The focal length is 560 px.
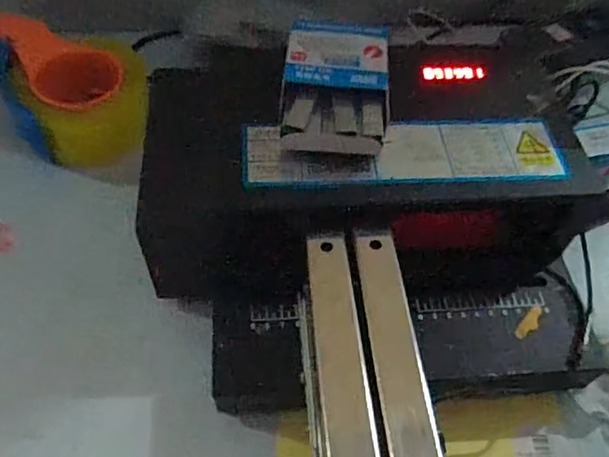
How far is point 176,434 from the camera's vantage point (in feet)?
1.239

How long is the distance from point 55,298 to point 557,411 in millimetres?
376

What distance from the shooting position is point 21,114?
0.481 metres

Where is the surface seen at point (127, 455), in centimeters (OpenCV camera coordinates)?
(-11.6, 15.0, 37.0)

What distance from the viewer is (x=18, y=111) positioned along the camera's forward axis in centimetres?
48.1

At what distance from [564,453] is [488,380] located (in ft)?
0.231

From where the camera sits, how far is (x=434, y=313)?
0.388 meters

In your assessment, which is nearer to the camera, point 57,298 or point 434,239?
point 434,239

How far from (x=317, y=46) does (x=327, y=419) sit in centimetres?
24.1

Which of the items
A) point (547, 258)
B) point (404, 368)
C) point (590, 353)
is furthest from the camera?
point (547, 258)

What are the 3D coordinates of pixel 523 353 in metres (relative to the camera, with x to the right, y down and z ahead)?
(0.149, 0.085, 0.381)

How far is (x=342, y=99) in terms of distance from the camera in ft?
1.176

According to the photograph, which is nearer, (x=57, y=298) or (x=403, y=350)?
(x=403, y=350)

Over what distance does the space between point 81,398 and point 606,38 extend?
64.5 cm

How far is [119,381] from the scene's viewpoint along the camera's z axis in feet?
1.314

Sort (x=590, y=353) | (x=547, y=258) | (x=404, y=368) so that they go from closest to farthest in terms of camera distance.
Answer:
1. (x=404, y=368)
2. (x=590, y=353)
3. (x=547, y=258)

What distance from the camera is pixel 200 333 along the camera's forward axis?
0.409 metres

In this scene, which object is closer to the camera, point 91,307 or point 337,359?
point 337,359

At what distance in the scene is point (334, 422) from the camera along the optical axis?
0.277 metres

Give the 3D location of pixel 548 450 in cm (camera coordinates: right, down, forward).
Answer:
(16.6, 15.1, 38.1)

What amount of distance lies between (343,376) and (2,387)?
254mm

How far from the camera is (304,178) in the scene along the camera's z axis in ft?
1.191

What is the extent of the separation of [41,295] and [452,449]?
321 mm
